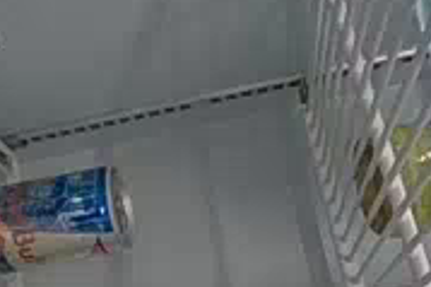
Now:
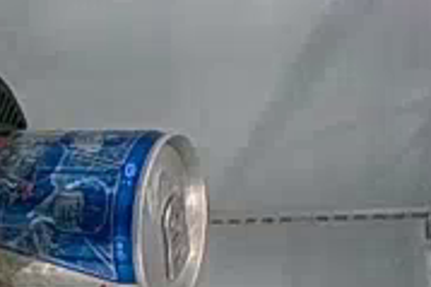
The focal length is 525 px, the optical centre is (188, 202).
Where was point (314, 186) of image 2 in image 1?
[205, 67]
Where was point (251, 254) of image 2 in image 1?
[159, 153]
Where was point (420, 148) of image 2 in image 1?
[284, 10]
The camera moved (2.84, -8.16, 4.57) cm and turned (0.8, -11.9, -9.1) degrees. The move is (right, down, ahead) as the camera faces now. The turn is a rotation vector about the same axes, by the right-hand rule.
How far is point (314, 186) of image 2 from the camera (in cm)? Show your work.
Same point in image 1: (205, 67)
Lens distortion: small
Without the rotation = (205, 67) rotated by (-0.8, 11.9, 9.1) degrees = (337, 84)
Disparity in y = 84 - 186 = -102 px
Pixels from centre = 84 - 202 = -118 px
Depth = (focal length * move down - pixels from centre * move ahead) / disparity = (525 * (-8.16) - (-118) * 4.57) / (-102) = (-4284 - (-539.26)) / (-102) = -3744.74 / (-102) = 36.7 cm
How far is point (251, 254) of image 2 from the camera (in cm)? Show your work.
Same point in image 1: (159, 153)
Lens distortion: small
Without the rotation = (159, 153) rotated by (-0.8, 11.9, 9.1) degrees = (276, 165)
Disparity in y = 165 - 254 = -89 px
Pixels from centre = 165 - 202 = -37 px
Depth = (focal length * move down - pixels from centre * move ahead) / disparity = (525 * (-8.16) - (-37) * 4.57) / (-89) = (-4284 - (-169.09)) / (-89) = -4114.91 / (-89) = 46.2 cm
